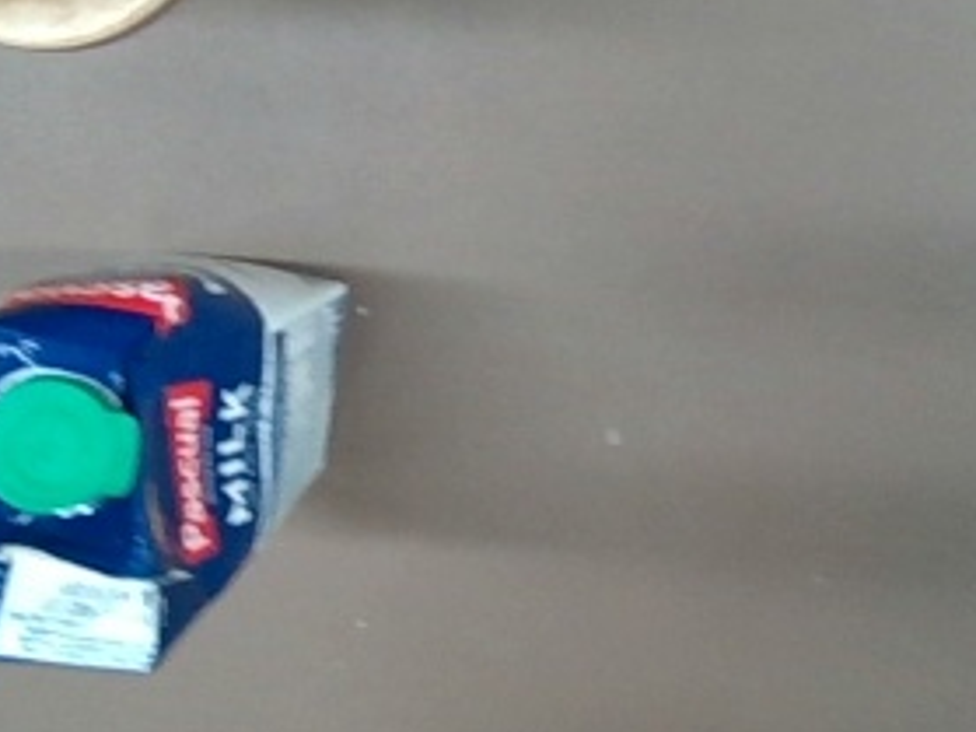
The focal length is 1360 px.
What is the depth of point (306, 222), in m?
0.489
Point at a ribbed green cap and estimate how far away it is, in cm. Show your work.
Location: (57, 439)
Edges: (54, 376), (54, 513)
Size in pixels = 513 - 376 = 137 px
True size ≈ 3.1 cm
Distance from the camera = focal length · true size / size in pixels = 1360 · 3.1 / 137 = 30.8 cm
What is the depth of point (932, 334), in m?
0.495
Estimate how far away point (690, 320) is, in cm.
49.4
